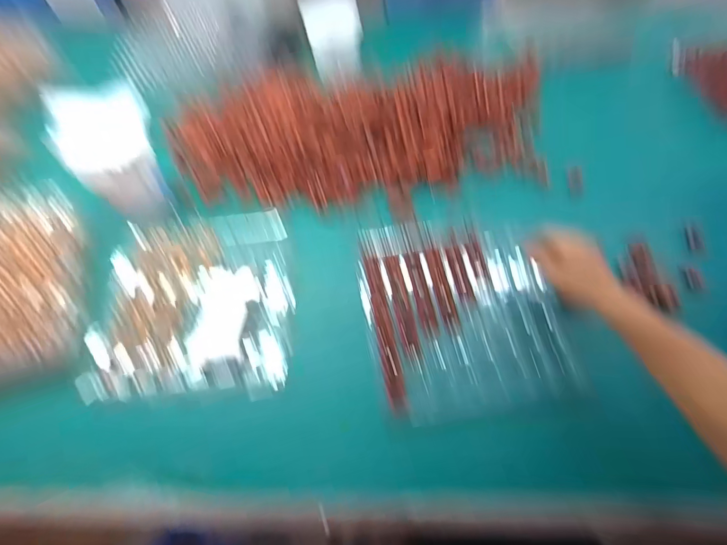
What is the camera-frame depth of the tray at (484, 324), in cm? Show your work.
Edges: (369, 345), (569, 345)
True size parallel to the image plane: about 30.6 cm
Size in the image = 569 - 369 = 200 px
Focal length: about 370 px
Depth = focal length * true size / size in the image = 370 * 30.6 / 200 = 56.6 cm
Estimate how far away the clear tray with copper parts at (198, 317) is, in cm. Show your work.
Edges: (84, 335), (289, 335)
True size parallel to the image plane: about 32.1 cm
Size in the image = 289 - 84 = 205 px
Depth = focal length * true size / size in the image = 370 * 32.1 / 205 = 57.9 cm
